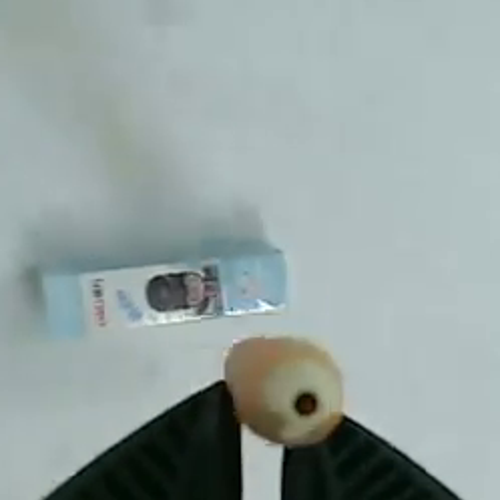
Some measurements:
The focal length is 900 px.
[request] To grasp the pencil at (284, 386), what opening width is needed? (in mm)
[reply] 16 millimetres
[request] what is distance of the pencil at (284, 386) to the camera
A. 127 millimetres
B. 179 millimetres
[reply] A. 127 millimetres
